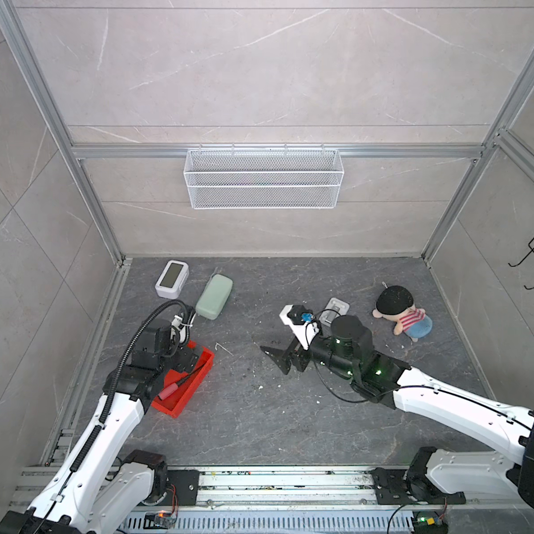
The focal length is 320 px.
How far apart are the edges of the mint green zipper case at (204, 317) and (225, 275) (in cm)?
17.7
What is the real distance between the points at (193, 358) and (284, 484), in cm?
36.8
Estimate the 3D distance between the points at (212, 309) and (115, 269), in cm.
49.6
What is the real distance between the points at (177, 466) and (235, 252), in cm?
75.1
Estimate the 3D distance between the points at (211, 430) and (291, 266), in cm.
62.7
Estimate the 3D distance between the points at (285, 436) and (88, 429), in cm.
50.1
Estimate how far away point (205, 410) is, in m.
0.868
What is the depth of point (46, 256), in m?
0.859
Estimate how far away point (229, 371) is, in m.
0.940
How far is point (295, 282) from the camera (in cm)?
115.7
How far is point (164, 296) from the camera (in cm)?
110.7
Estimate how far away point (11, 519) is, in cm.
38.7
